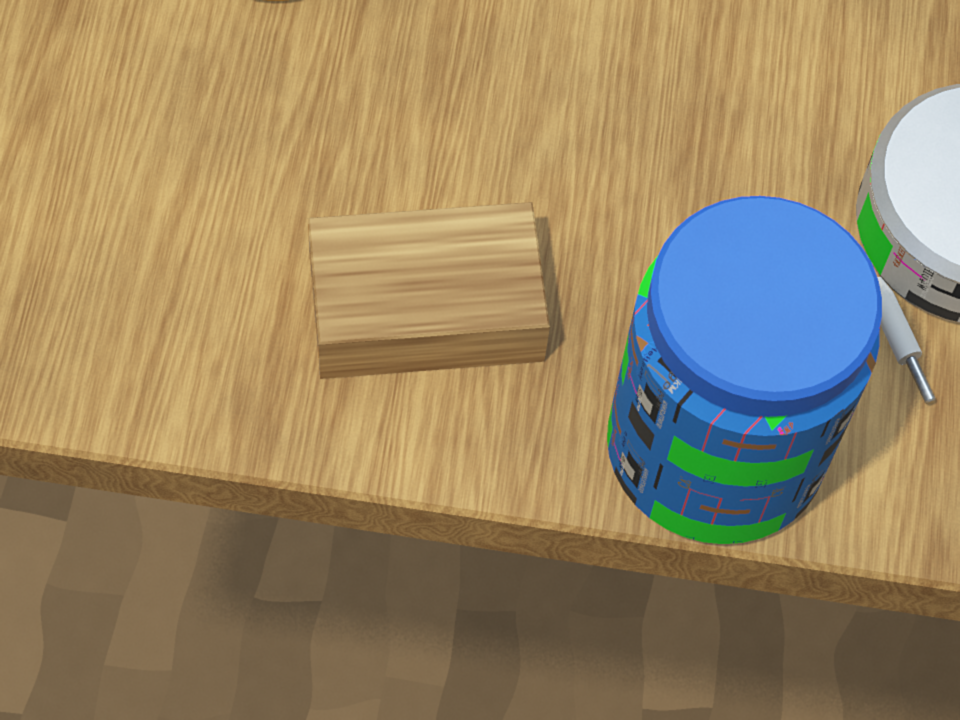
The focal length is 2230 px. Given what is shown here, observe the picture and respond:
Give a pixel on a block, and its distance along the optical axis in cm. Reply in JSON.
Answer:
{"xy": [427, 290], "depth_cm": 76.1}

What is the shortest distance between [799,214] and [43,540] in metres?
1.144

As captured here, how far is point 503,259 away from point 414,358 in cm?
4.6

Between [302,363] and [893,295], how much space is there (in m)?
0.210

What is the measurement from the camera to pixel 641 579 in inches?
68.21

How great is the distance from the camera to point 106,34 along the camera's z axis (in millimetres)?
835

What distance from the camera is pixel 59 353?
2.541 ft

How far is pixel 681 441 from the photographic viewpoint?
0.691 meters

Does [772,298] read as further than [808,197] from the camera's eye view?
No

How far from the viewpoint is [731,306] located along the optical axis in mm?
666

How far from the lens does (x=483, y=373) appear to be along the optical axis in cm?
77.9

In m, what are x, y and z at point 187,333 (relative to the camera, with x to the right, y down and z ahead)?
(-0.102, -0.009, 0.780)

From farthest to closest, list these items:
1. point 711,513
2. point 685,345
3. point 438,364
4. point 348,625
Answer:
point 348,625 > point 438,364 > point 711,513 > point 685,345

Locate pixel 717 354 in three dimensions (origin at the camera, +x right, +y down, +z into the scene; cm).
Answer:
(7.0, -0.2, 65.9)

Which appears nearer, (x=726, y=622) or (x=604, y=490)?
(x=604, y=490)

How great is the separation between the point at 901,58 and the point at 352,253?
232mm

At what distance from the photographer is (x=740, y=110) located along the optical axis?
83.2 cm

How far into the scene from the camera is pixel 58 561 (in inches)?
67.60
